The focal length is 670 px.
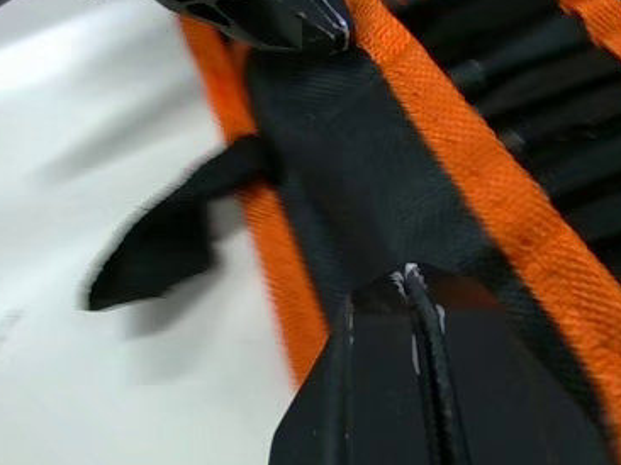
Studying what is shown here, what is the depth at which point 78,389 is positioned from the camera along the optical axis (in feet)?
0.499

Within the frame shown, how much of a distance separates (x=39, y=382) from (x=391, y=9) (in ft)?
0.393

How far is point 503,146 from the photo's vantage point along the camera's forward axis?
134 millimetres

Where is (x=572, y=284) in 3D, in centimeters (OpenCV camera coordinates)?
(4.1, 0.8, 10.3)

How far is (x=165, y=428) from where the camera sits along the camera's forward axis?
5.47 inches

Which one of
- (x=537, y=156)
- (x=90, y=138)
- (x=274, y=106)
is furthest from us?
(x=90, y=138)

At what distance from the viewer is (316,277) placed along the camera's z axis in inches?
5.40

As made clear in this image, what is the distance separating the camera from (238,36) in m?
0.157

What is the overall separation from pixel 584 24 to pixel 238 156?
0.281 feet

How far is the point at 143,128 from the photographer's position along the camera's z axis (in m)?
0.210

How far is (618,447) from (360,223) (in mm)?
61

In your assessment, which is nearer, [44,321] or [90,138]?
[44,321]

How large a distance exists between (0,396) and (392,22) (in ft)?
0.409

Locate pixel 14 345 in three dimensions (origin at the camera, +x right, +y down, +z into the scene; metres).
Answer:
(-0.073, 0.028, 0.167)

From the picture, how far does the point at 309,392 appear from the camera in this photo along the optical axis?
0.226 ft

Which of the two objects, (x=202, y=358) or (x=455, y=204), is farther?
(x=202, y=358)

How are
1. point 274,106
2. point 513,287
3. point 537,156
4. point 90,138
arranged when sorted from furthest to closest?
point 90,138
point 274,106
point 537,156
point 513,287

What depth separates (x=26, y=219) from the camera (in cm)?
19.9

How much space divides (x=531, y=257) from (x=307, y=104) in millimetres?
65

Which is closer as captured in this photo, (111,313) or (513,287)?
(513,287)

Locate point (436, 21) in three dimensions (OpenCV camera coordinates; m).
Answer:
(0.030, -0.050, 0.156)

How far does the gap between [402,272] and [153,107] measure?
0.470 ft

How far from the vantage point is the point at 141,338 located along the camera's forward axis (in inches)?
6.14
